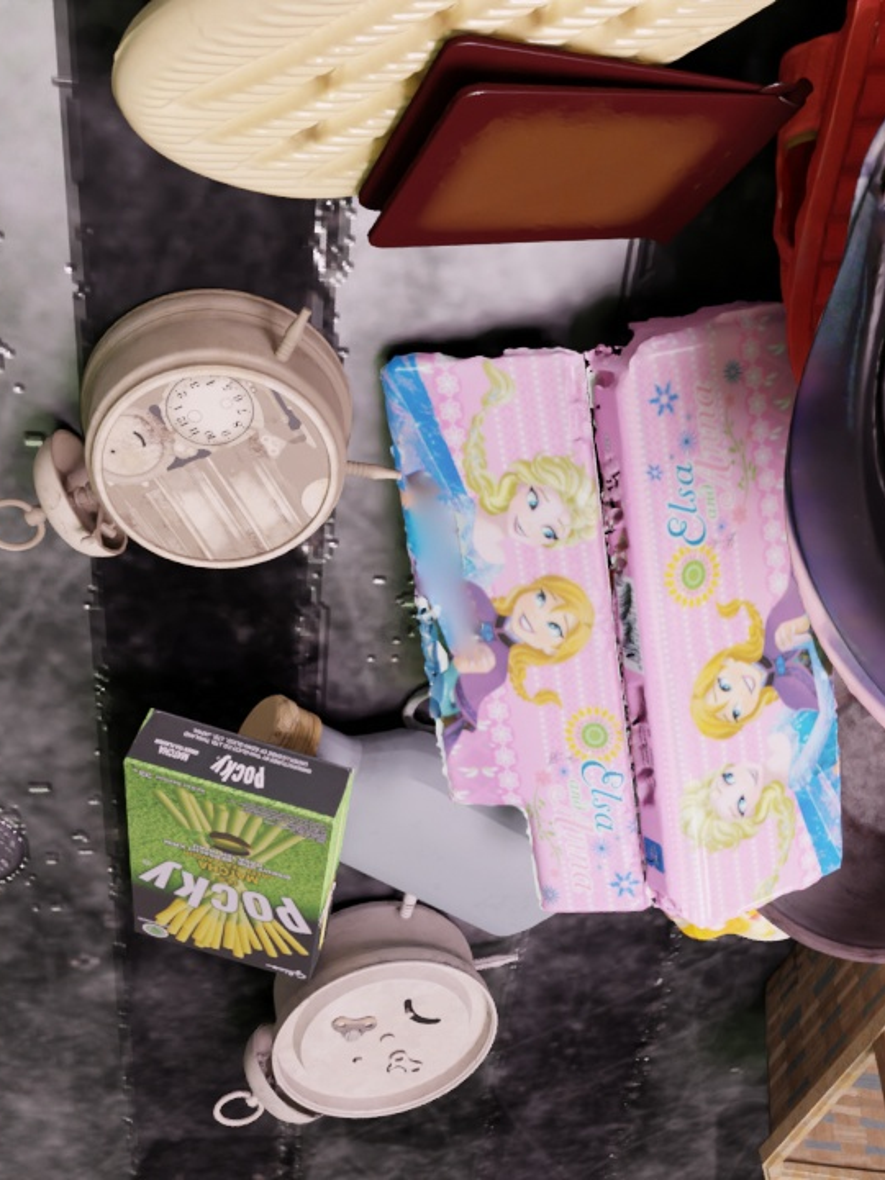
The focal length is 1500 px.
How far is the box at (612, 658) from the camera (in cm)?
55.5
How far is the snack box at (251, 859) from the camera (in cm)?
62.0
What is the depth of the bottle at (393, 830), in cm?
64.7
